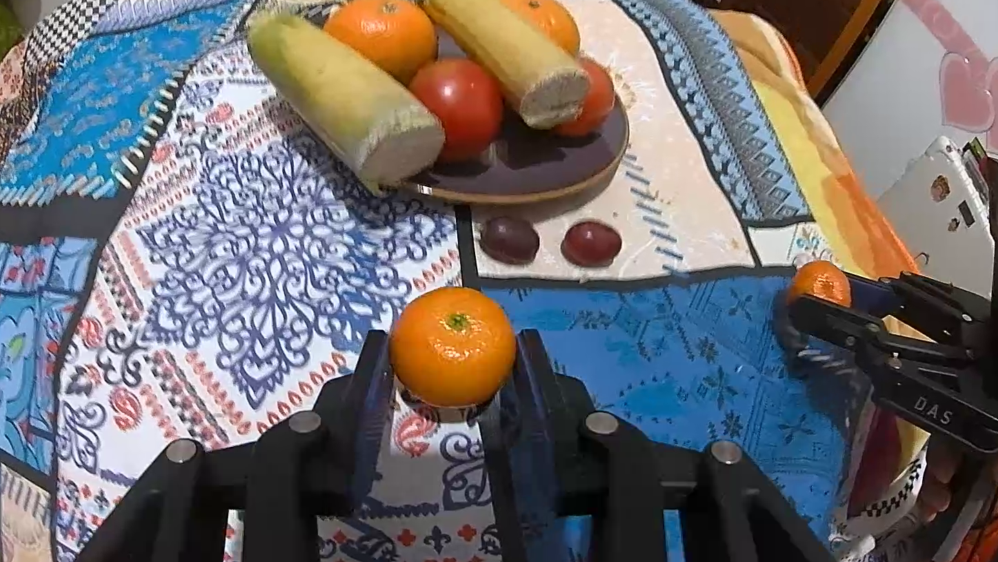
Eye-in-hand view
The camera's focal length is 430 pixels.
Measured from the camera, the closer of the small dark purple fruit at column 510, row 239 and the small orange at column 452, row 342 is the small orange.
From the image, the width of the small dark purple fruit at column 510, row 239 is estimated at 24 mm.
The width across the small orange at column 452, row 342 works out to 33 mm.
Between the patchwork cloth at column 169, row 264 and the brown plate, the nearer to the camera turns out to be the patchwork cloth.
